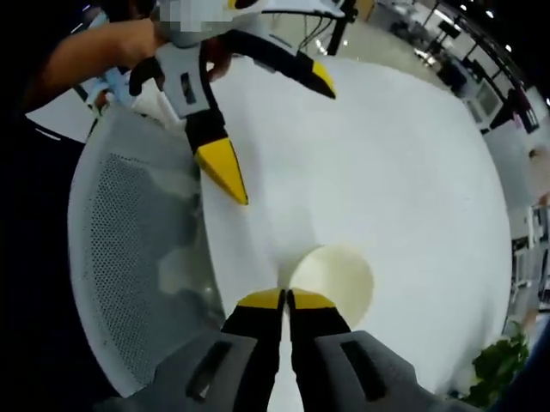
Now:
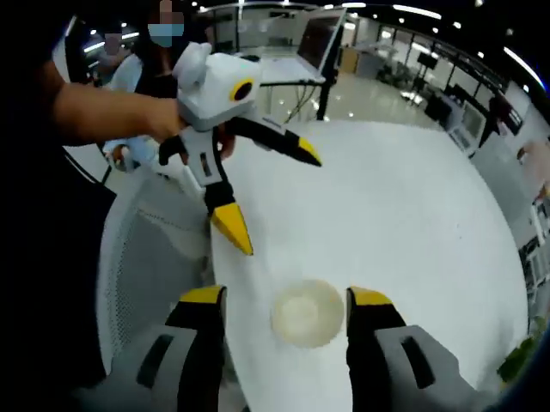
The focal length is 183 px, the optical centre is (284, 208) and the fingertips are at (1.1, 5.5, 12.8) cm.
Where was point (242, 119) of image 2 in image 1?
[243, 33]
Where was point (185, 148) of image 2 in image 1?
[161, 71]
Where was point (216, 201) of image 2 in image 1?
[201, 137]
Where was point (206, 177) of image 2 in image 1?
[188, 104]
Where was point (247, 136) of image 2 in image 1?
[246, 55]
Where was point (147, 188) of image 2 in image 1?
[119, 127]
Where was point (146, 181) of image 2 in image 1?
[117, 119]
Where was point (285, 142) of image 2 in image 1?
[296, 65]
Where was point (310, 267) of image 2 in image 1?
[312, 218]
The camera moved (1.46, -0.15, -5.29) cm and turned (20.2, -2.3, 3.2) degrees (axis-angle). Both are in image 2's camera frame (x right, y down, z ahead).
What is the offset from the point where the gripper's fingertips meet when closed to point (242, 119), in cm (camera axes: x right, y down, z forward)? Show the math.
Match in image 1: (243, 33)
Lens distortion: too large to triangulate
Depth by eye ≈ 19.4 cm
Right of the camera ≈ -4.9 cm
Down from the camera ≈ -10.5 cm
Offset = (right, down, depth) − fingertips = (-4.9, -10.5, 19.4) − (1.1, 5.5, 12.8) = (-6.0, -16.0, 6.6) cm
Would closing now pinch that exact spot? no
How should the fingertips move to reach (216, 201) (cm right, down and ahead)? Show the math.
Match in image 1: (201, 137)
Lens distortion: too large to triangulate
Depth by eye ≈ 14.6 cm
Right of the camera ≈ -5.7 cm
Down from the camera ≈ -0.6 cm
Offset = (right, down, depth) − fingertips = (-5.7, -0.6, 14.6) − (1.1, 5.5, 12.8) = (-6.8, -6.1, 1.8) cm
Would closing now pinch that exact spot? no
